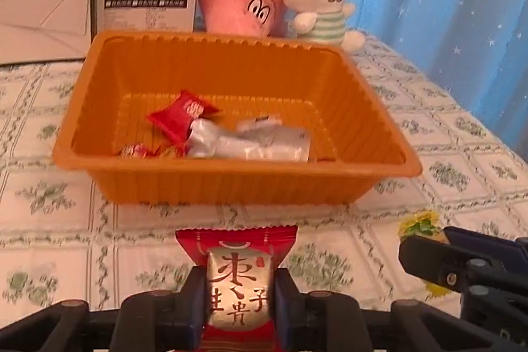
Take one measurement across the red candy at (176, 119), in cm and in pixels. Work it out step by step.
Physical size ≈ 4.8 cm
Edges: (164, 133), (199, 97)
Size in the image = √((199 - 164)² + (133 - 97)²) = 50 px
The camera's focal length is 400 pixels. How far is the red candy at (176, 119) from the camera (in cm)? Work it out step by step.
Distance = focal length × physical size / size in the image = 400 × 4.8 / 50 = 38.4 cm
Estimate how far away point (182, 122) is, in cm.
36.4
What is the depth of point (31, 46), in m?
0.449
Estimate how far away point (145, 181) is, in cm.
27.8
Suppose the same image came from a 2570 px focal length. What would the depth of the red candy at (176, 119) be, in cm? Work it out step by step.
Distance = focal length × physical size / size in the image = 2570 × 4.8 / 50 = 246.7 cm
